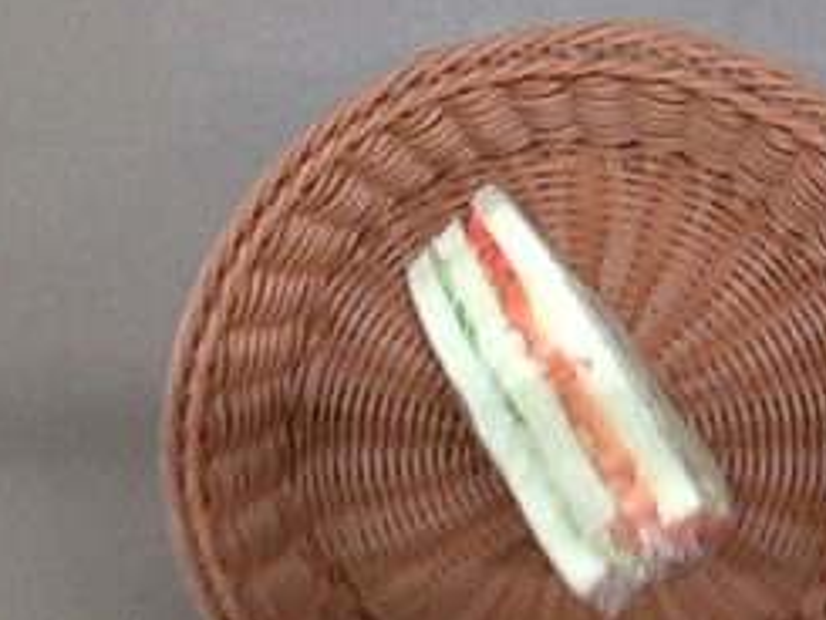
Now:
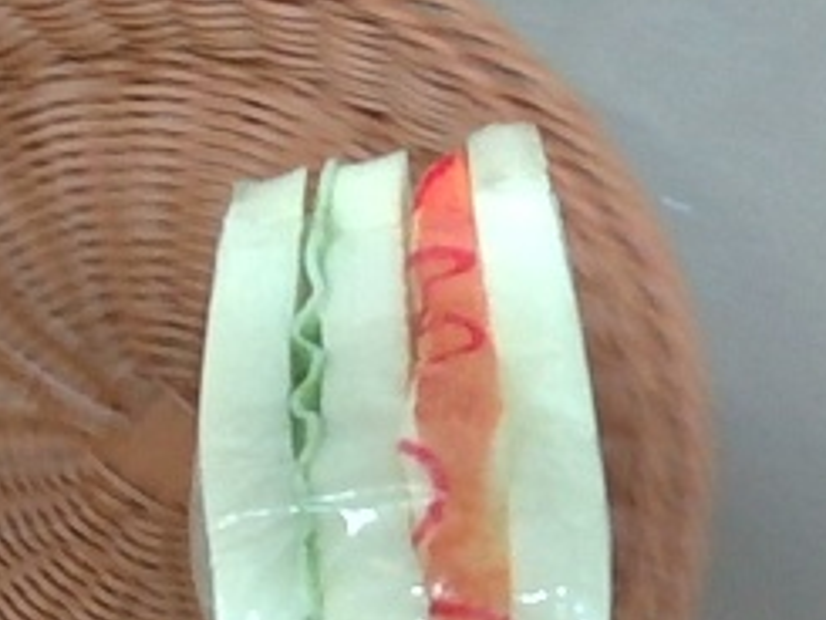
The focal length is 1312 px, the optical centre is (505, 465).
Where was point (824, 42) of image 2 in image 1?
out of view
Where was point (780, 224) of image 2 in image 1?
out of view
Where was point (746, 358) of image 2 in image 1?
out of view
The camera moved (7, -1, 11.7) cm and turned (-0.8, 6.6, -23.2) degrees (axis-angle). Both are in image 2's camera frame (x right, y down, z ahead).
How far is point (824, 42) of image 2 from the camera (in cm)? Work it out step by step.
In image 1: out of view, so can't triangulate
Estimated depth ≈ 36.2 cm
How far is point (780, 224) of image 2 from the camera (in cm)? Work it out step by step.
In image 1: out of view, so can't triangulate
Estimated depth ≈ 37.3 cm
